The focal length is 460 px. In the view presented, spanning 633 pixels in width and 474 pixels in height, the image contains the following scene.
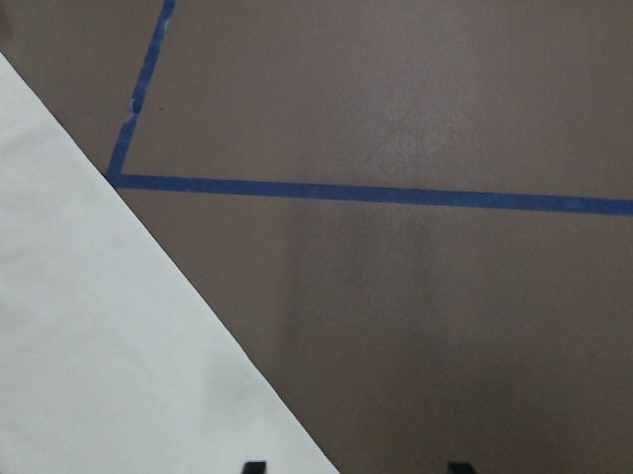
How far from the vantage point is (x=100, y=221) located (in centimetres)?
28.4

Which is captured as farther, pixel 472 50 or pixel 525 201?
pixel 472 50

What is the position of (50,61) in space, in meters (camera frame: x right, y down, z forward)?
(-0.200, -0.131, 0.342)

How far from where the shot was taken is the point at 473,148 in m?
0.28

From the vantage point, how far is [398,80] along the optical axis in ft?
0.99

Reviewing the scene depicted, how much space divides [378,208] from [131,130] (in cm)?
17.5

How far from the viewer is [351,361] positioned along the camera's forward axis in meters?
0.24

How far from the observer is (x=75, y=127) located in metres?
0.32

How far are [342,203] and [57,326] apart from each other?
0.18m

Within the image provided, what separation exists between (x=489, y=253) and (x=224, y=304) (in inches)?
5.89

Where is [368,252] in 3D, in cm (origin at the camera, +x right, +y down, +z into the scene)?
(2.9, 1.0, 25.9)

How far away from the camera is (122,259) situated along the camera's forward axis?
27.3 centimetres

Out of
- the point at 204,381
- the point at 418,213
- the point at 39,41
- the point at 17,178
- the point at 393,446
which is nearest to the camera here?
the point at 393,446

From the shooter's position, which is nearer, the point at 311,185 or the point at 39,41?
the point at 311,185

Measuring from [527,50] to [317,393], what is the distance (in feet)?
0.83

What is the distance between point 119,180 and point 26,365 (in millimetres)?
121

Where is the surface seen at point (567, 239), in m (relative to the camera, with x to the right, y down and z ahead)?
(0.136, 0.002, 0.250)

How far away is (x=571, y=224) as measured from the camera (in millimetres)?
253

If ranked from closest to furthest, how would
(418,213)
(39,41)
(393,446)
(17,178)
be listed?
(393,446) < (418,213) < (17,178) < (39,41)

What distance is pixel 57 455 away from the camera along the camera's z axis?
0.23 meters

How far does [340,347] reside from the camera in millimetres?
241

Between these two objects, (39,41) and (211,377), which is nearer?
(211,377)

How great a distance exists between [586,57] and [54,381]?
0.37 metres
